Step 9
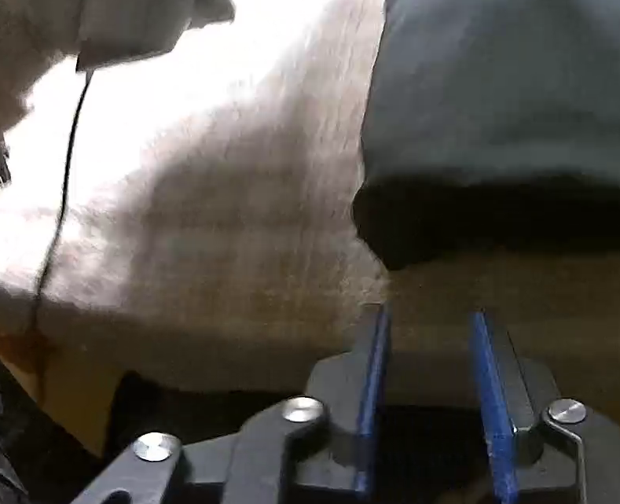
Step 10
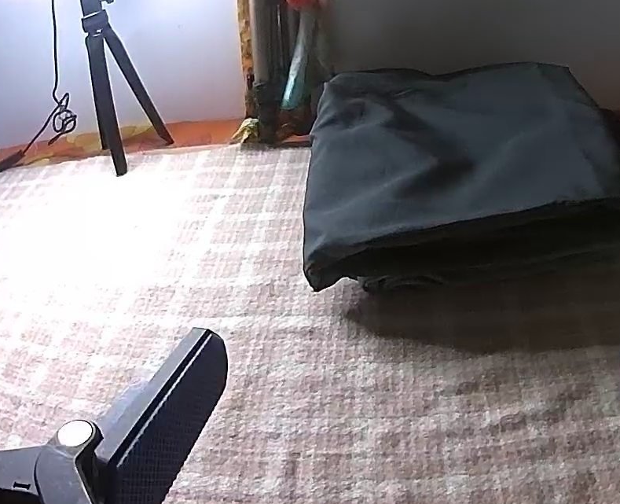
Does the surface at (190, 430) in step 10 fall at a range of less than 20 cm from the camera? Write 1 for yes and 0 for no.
1

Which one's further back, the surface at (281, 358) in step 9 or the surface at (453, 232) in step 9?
the surface at (281, 358) in step 9

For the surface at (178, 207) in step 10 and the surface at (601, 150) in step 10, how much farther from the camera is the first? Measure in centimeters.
17.0 cm

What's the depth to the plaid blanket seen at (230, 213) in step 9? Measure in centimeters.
23.1 cm

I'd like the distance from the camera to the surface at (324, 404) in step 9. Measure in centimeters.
8.9 cm

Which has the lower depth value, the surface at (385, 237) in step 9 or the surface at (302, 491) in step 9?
the surface at (302, 491) in step 9

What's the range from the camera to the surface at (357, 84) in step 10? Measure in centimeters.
41.5 cm

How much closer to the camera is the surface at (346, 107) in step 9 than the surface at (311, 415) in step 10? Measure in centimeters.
4.4 cm

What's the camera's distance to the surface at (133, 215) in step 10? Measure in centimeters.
44.9 cm

